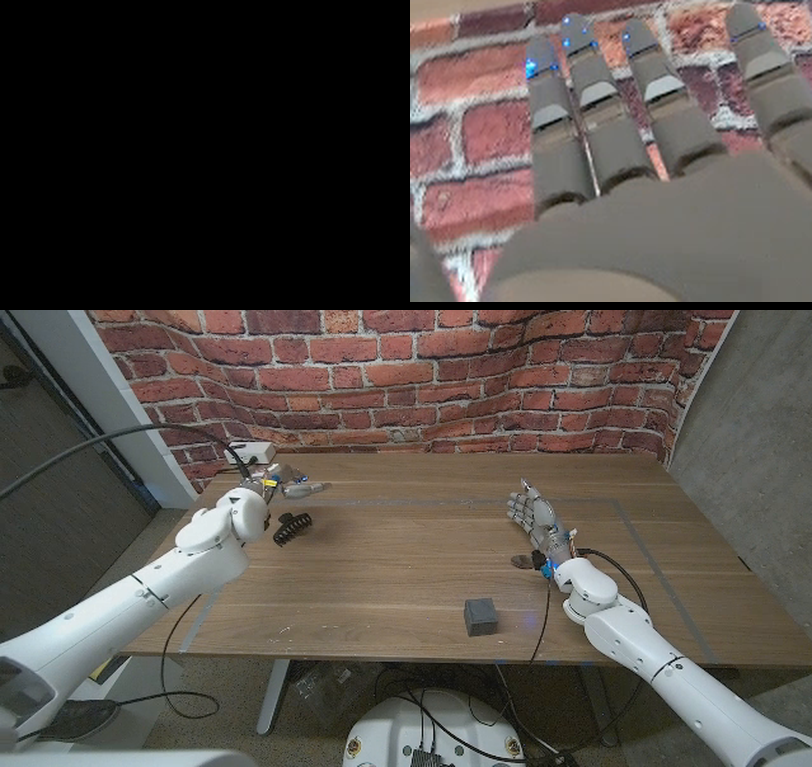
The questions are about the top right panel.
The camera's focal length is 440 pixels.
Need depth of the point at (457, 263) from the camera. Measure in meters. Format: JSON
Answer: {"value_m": 0.456}
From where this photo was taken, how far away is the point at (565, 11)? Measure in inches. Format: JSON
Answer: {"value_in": 20.4}
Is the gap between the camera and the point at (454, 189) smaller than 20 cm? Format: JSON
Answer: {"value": false}
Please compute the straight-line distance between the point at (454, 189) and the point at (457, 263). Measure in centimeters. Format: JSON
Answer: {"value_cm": 6.8}
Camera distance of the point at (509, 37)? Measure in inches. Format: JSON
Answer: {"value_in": 19.9}
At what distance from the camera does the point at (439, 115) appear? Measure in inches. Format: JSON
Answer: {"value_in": 18.9}
